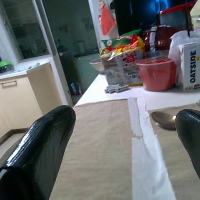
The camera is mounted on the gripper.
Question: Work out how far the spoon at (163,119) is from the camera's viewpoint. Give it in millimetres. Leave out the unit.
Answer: 315

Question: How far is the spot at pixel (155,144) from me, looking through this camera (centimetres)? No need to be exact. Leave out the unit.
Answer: 26

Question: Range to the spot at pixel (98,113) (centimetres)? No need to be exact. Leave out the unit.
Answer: 42

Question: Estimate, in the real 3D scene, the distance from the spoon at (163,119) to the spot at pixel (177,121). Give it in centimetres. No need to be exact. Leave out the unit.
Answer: 23

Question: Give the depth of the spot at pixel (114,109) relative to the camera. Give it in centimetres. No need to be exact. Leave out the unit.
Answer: 42

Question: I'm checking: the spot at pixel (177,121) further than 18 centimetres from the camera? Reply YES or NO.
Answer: NO.

